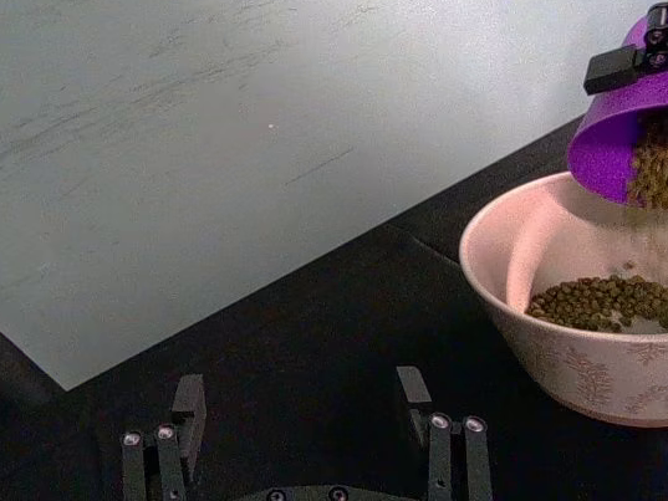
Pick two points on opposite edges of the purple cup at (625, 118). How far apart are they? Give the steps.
Real size ≈ 5.5 cm
Edges: (589, 190), (647, 76)
Size in the image = √((647 − 589)² + (190 − 76)²) = 128 px
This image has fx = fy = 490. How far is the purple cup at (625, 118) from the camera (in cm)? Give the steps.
Depth = focal length × real size ÷ size in the image = 490 × 5.5 ÷ 128 = 21.1 cm
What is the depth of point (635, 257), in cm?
26.9
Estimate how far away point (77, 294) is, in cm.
68.8
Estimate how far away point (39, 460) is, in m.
0.352
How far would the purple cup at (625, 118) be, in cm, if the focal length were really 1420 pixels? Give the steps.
Depth = focal length × real size ÷ size in the image = 1420 × 5.5 ÷ 128 = 61.0 cm
